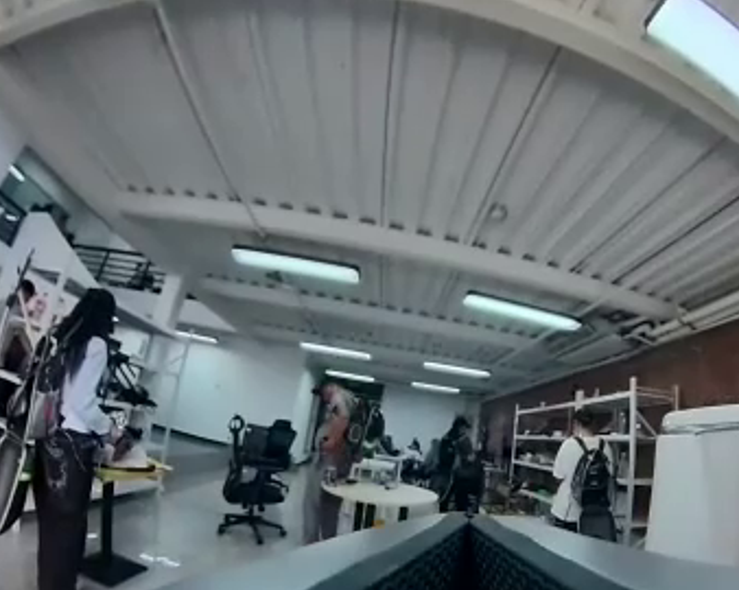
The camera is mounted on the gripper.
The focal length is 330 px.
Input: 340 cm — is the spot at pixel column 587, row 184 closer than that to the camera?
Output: yes
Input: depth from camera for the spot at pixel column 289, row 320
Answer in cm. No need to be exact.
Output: 565 cm
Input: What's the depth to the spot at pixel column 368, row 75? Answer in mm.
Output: 1667 mm
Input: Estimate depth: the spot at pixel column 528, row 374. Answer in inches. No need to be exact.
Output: 203 in
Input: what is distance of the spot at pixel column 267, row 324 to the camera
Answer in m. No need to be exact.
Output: 5.80 m
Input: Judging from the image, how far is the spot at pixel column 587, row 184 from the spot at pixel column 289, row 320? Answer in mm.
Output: 4814 mm
